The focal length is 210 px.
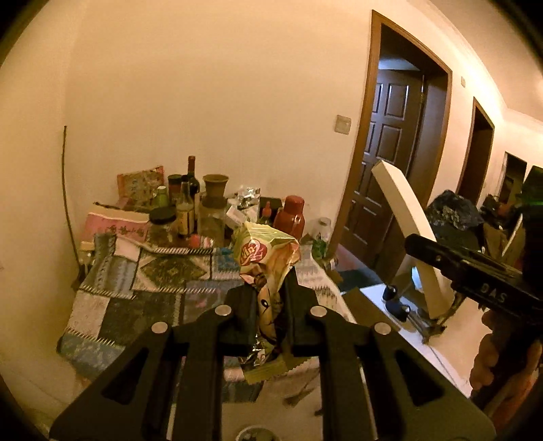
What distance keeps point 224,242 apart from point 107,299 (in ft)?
1.421

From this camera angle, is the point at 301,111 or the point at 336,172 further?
the point at 336,172

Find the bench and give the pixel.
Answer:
(102, 315)

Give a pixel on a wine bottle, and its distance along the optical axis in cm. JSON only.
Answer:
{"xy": [192, 183], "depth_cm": 69.4}

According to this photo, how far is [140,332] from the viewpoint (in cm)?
34.3

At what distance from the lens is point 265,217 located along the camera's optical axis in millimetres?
705

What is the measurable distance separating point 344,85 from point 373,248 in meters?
1.513

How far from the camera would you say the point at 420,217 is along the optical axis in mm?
163

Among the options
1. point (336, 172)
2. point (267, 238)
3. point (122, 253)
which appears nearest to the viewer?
point (267, 238)

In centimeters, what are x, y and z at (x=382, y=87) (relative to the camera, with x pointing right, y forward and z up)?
(101.3, 142.7, 119.6)

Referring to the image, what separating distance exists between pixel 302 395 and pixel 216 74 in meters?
1.079

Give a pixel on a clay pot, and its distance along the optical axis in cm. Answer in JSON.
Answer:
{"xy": [214, 185], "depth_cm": 60.9}

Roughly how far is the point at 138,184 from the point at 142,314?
1.938 feet

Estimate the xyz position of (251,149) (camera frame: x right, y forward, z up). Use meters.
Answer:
(-0.088, 0.860, 0.296)

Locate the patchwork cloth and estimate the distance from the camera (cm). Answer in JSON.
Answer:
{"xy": [160, 271], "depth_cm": 52.8}

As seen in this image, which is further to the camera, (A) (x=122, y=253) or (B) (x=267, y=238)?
(A) (x=122, y=253)

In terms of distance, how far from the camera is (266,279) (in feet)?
0.338

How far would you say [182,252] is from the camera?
0.581 metres

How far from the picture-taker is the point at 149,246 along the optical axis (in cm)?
55.1

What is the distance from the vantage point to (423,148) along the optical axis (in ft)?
4.086

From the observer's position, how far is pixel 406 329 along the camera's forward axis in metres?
1.188

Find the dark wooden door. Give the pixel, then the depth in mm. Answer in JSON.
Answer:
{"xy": [392, 135], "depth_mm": 1475}

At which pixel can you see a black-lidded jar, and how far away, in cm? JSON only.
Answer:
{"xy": [162, 226], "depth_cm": 54.2}
